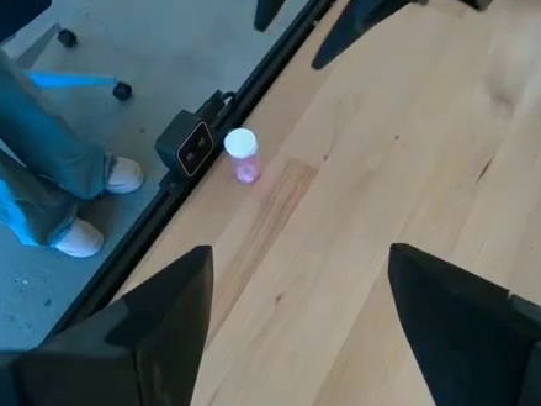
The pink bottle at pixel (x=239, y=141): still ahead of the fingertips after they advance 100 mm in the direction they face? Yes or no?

yes

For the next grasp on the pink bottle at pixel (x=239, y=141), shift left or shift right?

Easy: left.

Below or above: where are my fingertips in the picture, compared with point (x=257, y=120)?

The fingertips appear below point (x=257, y=120) in the picture.

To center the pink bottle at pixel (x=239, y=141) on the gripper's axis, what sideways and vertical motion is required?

Shift 38 mm to the left and 24 mm down.

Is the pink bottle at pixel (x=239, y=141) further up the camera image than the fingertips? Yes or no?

Yes.

